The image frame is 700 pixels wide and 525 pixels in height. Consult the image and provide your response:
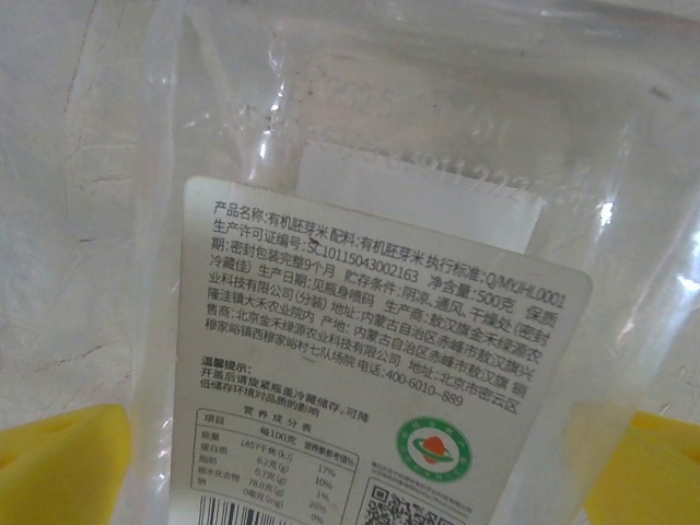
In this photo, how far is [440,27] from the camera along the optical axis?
0.316 ft

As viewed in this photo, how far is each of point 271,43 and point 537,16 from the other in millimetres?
62

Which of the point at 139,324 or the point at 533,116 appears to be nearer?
the point at 533,116

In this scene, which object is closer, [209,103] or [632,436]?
[632,436]

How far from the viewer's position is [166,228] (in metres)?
0.132

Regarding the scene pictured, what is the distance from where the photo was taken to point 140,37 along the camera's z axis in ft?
0.375

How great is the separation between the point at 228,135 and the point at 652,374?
12.8 cm

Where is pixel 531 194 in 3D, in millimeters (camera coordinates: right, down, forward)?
(45, -17, 103)

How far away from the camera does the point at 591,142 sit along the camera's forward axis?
0.096m

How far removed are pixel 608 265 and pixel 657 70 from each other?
0.043 meters

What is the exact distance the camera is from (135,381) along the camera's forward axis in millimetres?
156

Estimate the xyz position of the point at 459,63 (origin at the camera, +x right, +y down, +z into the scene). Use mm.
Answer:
(27, -46, 98)

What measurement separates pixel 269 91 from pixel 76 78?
0.198 feet

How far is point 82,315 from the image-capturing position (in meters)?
0.152

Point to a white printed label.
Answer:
(372,362)

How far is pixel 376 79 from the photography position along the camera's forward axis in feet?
0.339

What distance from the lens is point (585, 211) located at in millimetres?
101
